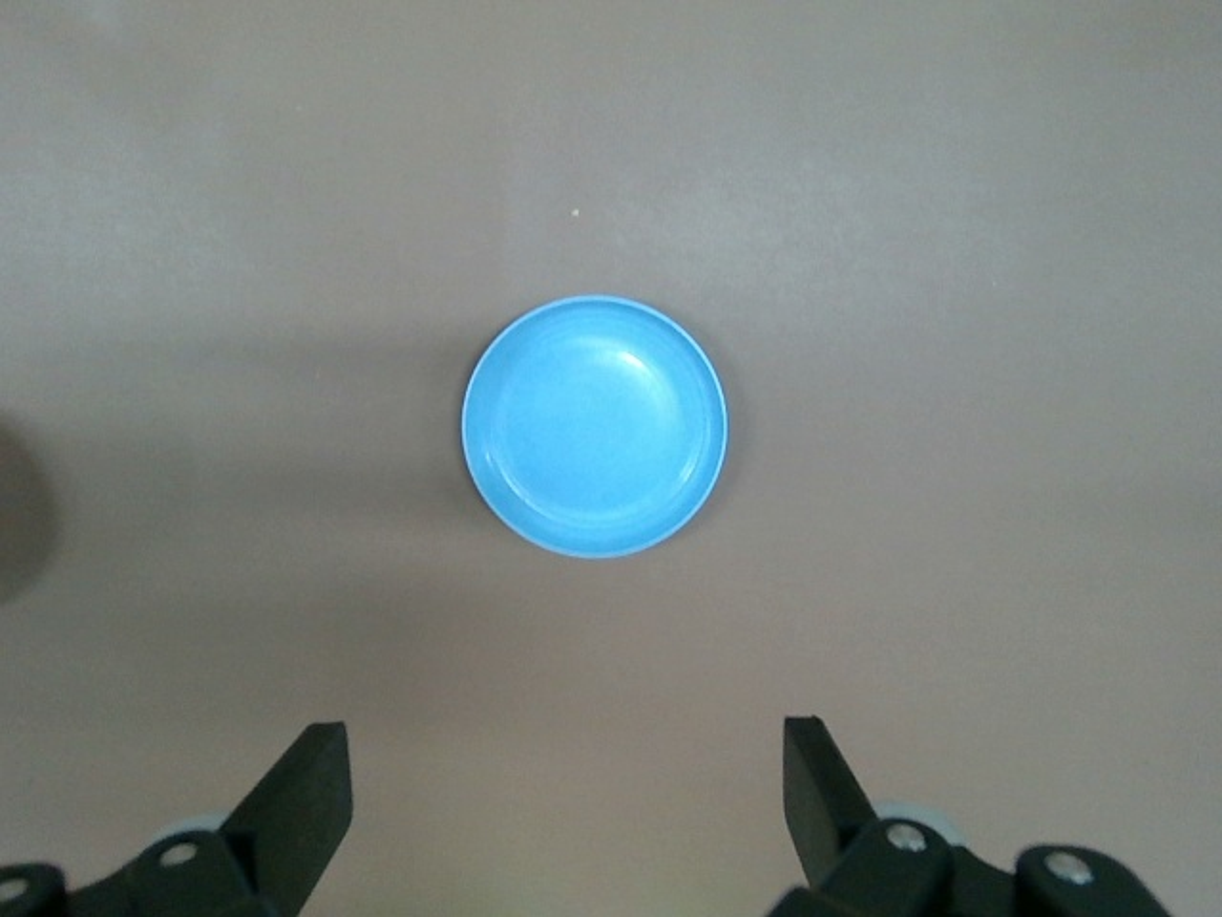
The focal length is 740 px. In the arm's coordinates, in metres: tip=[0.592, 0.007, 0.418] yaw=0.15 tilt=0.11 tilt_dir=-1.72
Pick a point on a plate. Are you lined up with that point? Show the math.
Plate: at (596, 425)
Going straight down, the gripper lands at: (612, 424)
Offset right in the picture ≈ -0.012 m
Offset up in the picture ≈ 0.000 m
Picture right, in the arm's axes = (cos(yaw), sin(yaw)) = (cos(0.15), sin(0.15)) = (0.989, 0.149)
Picture up, in the arm's axes = (-sin(yaw), cos(yaw)) = (-0.149, 0.989)
Move = offset right · picture right + offset up · picture up = -0.012 · (0.989, 0.149) + 0.000 · (-0.149, 0.989) = (-0.012, -0.002) m
New position = tip + move = (0.592, 0.007) + (-0.012, -0.002) = (0.580, 0.005) m
Distance to move = √((-0.012)² + (-0.002)²) = 0.012 m
Lined up (within 0.02 m)? 0.012 < 0.02, so yes
